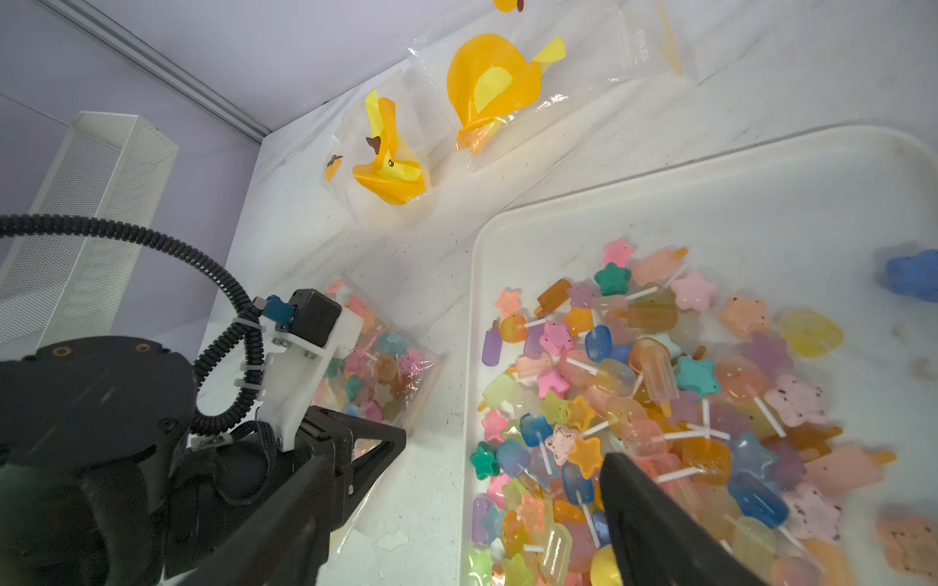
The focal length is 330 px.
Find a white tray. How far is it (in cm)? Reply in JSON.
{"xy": [793, 214], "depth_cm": 19.5}
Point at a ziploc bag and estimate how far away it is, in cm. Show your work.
Pixel: (376, 165)
Endpoints: (328, 155), (429, 148)
Apparent size = sqrt((429 - 328)^2 + (155 - 148)^2) = 101 px
Physical size ≈ 11.5 cm
Depth = focal length * physical size / apparent size = 330 * 11.5 / 101 = 37.6 cm
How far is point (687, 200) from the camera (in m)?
0.228
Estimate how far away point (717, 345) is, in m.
0.195
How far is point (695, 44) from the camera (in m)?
0.258
